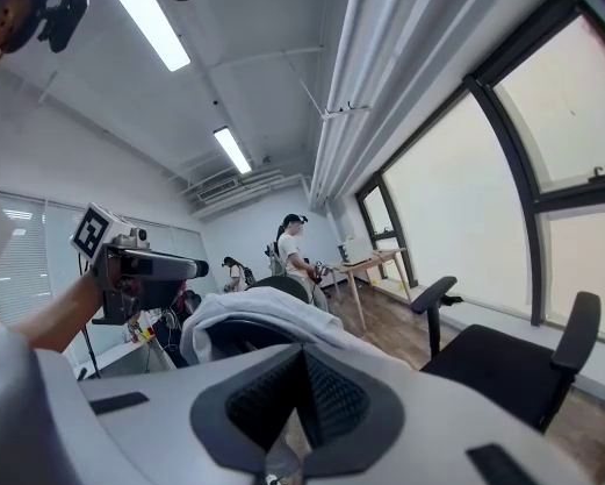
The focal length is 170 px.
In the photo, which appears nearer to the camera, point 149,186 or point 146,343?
point 146,343

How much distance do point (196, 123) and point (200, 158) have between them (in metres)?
0.845

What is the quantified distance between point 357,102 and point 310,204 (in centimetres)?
253.5

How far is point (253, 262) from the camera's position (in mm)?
3967

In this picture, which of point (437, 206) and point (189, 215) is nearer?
point (437, 206)

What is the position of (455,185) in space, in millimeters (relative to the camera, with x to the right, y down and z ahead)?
(1274, -502, 1168)

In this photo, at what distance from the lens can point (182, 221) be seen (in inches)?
128.58

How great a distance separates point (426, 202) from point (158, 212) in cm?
391.6

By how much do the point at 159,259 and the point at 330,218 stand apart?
371.2cm

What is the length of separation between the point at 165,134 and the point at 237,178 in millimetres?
1674

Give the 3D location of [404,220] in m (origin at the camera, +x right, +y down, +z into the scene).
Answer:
(1.312, -0.301, 2.074)

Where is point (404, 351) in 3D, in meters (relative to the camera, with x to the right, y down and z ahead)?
(0.844, 0.879, 1.153)

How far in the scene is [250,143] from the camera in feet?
9.598

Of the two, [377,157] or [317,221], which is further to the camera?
[317,221]

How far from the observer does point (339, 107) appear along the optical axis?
114.9cm

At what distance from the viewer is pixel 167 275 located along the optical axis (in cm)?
18.0

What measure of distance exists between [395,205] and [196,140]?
10.501 ft

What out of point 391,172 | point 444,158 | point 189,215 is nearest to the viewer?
point 444,158

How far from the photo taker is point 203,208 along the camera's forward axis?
12.003 ft

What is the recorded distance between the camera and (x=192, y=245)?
11.119 feet

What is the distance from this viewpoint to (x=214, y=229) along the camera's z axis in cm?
406.0

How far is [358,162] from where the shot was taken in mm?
2127

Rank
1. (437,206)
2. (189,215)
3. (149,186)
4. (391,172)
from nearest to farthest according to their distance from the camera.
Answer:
(437,206)
(391,172)
(149,186)
(189,215)
